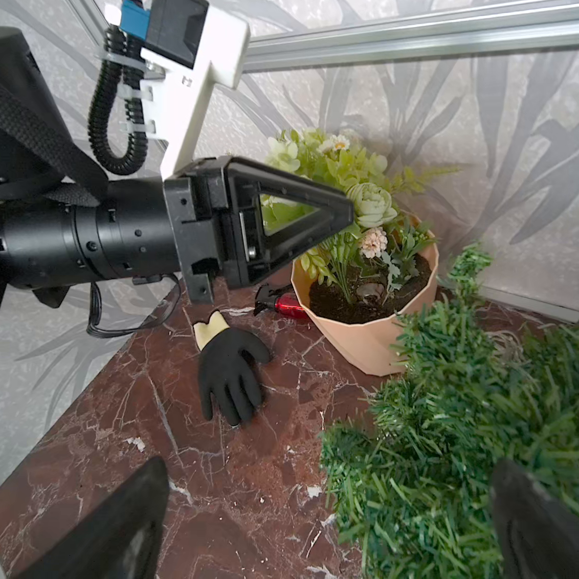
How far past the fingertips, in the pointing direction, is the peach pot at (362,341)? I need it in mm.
290 millimetres
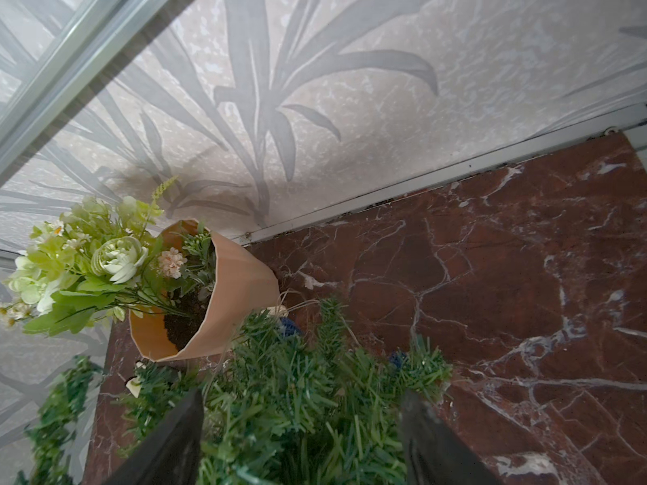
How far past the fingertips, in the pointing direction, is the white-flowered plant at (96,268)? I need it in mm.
201 millimetres
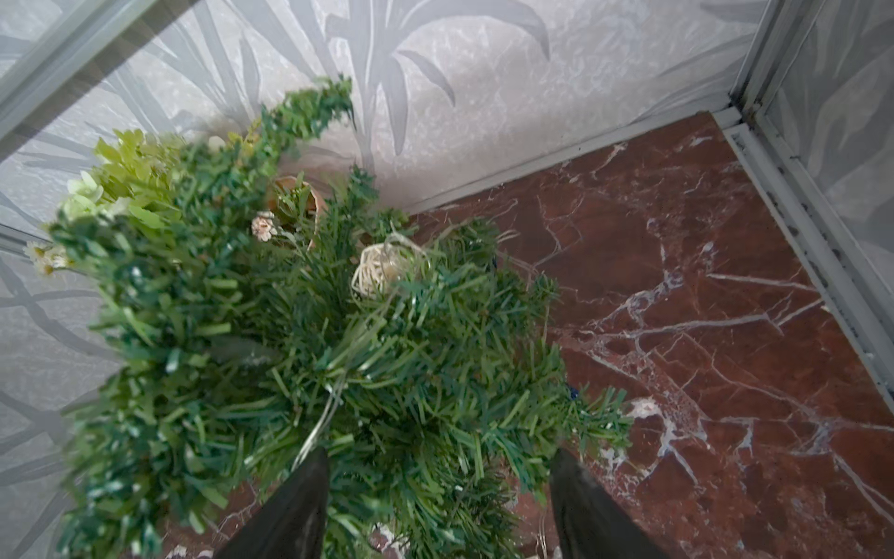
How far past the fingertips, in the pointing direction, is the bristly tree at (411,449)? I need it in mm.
37 millimetres
